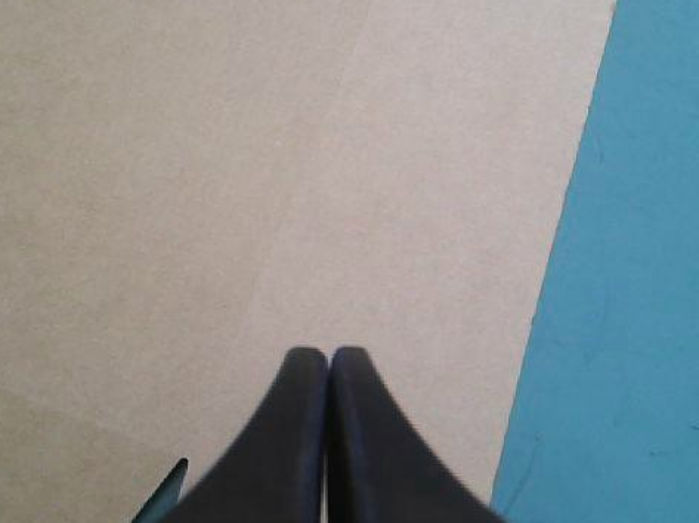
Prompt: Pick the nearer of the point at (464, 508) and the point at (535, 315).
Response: The point at (464, 508).

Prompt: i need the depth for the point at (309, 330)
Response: About 268 millimetres.

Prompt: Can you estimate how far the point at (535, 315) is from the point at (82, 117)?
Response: About 192 millimetres.

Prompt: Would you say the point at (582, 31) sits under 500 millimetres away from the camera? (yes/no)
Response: Yes.

